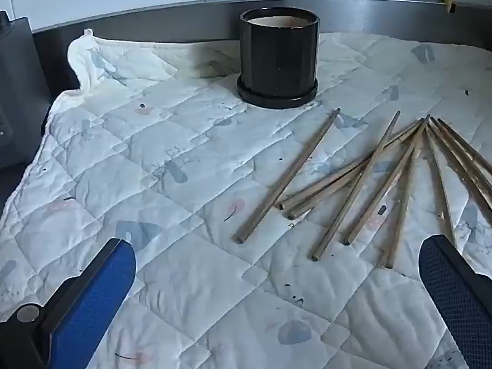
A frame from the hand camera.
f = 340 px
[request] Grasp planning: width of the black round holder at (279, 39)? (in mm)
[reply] 97 millimetres
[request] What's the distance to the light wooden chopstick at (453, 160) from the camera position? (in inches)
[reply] 13.9 inches
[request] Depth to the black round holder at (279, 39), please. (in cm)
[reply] 39.6 centimetres
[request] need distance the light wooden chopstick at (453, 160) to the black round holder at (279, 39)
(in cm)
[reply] 24.7 centimetres
